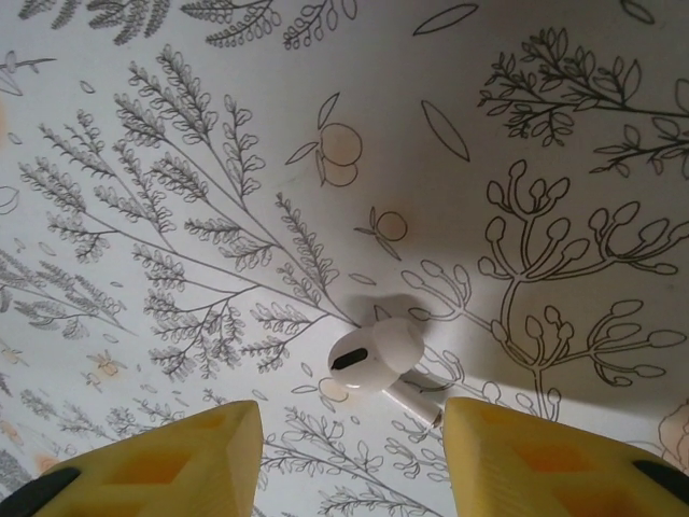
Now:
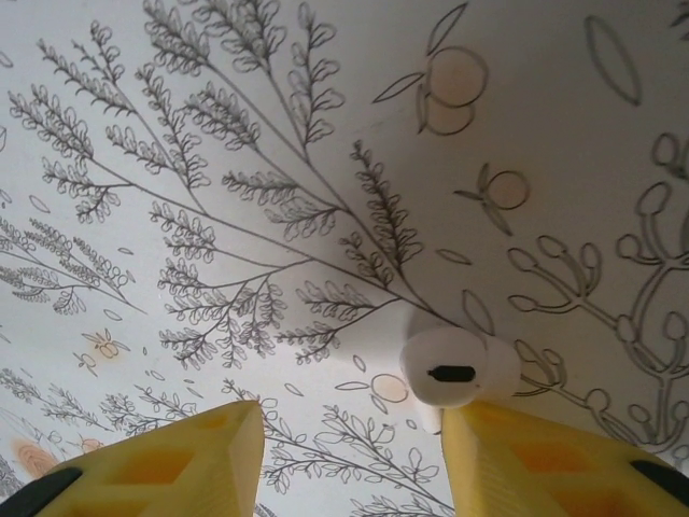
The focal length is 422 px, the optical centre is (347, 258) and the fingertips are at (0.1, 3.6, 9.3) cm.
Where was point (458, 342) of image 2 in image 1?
[378, 348]
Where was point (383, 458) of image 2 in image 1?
[338, 451]
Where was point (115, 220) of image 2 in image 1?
[107, 259]
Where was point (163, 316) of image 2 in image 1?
[150, 337]
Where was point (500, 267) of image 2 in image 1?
[397, 286]
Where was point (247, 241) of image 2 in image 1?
[208, 273]
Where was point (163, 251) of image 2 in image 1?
[145, 283]
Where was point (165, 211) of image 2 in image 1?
[144, 251]
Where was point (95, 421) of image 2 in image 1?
[103, 433]
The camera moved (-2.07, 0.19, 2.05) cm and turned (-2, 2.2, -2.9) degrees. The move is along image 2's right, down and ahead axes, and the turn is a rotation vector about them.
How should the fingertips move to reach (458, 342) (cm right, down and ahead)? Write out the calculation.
In image 1: (378, 348)
Lens distortion: small
With the camera's turn undone = (378, 348) rotated by (2, -2.2, 2.9) degrees = (357, 334)
Parallax in x = 357 − 458 = -101 px
Pixels from centre = 357 − 347 = 10 px
Depth = (focal length × move right − pixels from centre × move ahead) ÷ parallax = (422 × (-2.07) − 10 × 2.05) ÷ (-101) = (-873.54 − 20.5) ÷ (-101) = -894.04 ÷ (-101) = 8.9 cm
Right of the camera = (x − centre x) × depth ÷ focal length = (458 − 347) × 8.9 ÷ 422 = 2.3 cm
Down from the camera = (y − centre y) × depth ÷ focal length = (342 − 258) × 8.9 ÷ 422 = 1.8 cm
From the fingertips = (right, down, depth) − fingertips = (2.3, 1.8, 8.9) − (0.1, 3.6, 9.3) = (2.2, -1.8, -0.4) cm
Would closing now pinch that exact spot? maybe
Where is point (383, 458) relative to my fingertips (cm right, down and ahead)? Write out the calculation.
In image 1: (338, 451)
Lens distortion: small
With the camera's turn undone = (338, 451) rotated by (2, -2.2, 2.9) degrees = (313, 433)
Parallax in x = 313 − 383 = -70 px
Pixels from centre = 313 − 347 = -34 px
Depth = (focal length × move right − pixels from centre × move ahead) ÷ parallax = (422 × (-2.07) − (-34) × 2.05) ÷ (-70) = (-873.54 − (-69.7)) ÷ (-70) = -803.84 ÷ (-70) = 11.5 cm
Right of the camera = (x − centre x) × depth ÷ focal length = (383 − 347) × 11.5 ÷ 422 = 1.0 cm
Down from the camera = (y − centre y) × depth ÷ focal length = (458 − 258) × 11.5 ÷ 422 = 5.5 cm
From the fingertips = (right, down, depth) − fingertips = (1.0, 5.5, 11.5) − (0.1, 3.6, 9.3) = (0.9, 1.9, 2.2) cm
Would closing now pinch that exact spot? no
